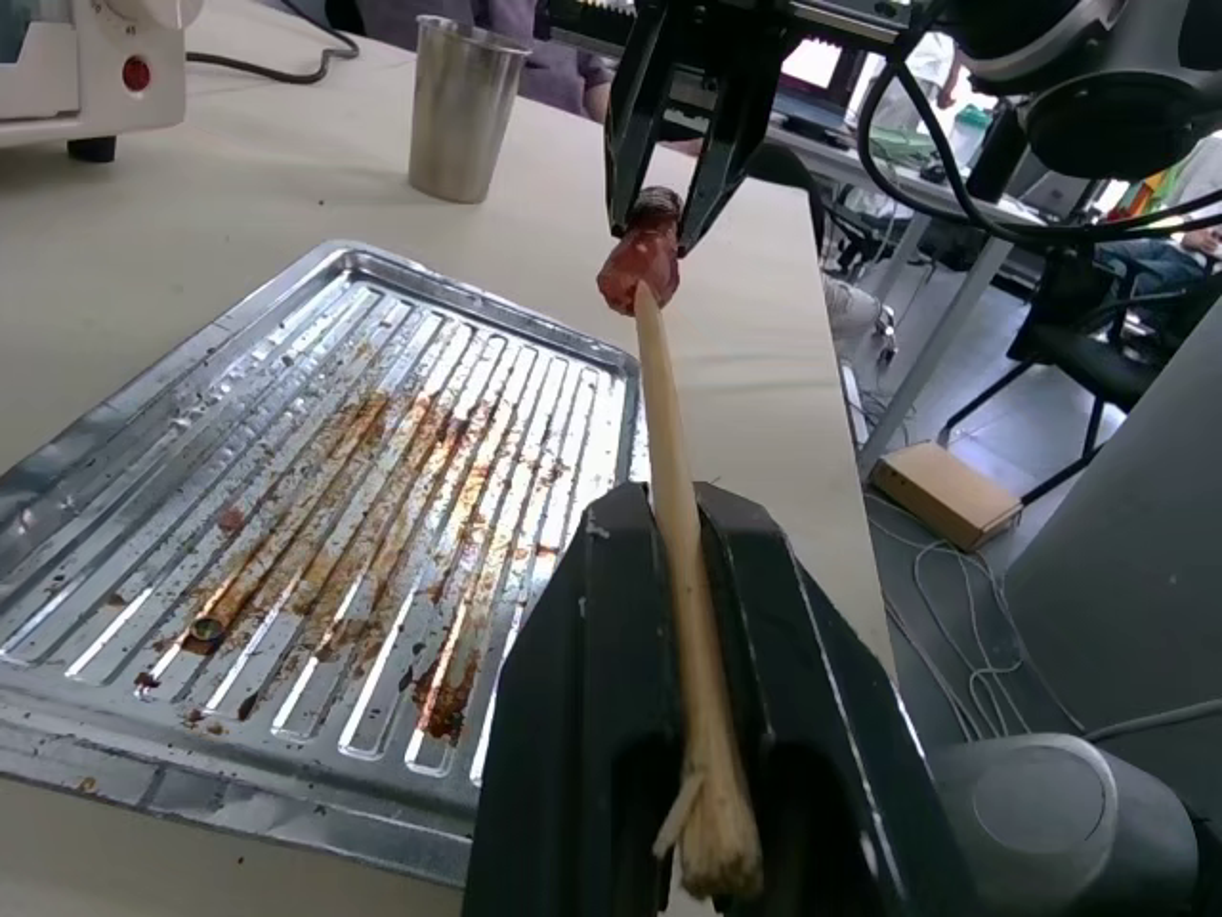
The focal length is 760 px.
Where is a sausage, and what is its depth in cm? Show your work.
Position in the image: (642, 256)
Endpoints: (621, 239), (677, 267)
Size in the image = √((677 − 621)² + (267 − 239)²) = 63 px
Real size ≈ 1.6 cm
Distance from the camera = focal length × real size / size in the image = 760 × 1.6 / 63 = 19.3 cm
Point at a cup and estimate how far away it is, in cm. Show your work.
Position in the image: (468, 67)
Endpoints: (414, 99), (505, 127)
Size in the image = √((505 − 414)² + (127 − 99)²) = 95 px
Real size ≈ 5.3 cm
Distance from the camera = focal length × real size / size in the image = 760 × 5.3 / 95 = 42.4 cm
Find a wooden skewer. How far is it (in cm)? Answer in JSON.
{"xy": [711, 820], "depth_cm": 6.1}
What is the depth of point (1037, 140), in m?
0.321
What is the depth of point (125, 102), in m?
0.315
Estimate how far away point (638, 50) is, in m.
0.202
